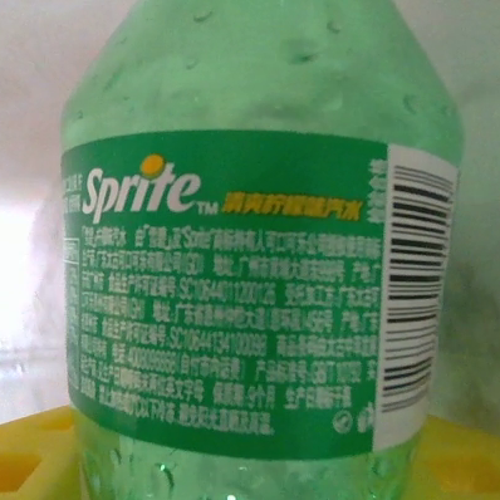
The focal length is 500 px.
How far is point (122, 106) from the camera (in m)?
0.06
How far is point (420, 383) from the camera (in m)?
0.07
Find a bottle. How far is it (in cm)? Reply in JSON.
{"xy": [261, 131], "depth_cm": 5.6}
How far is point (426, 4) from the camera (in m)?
0.10
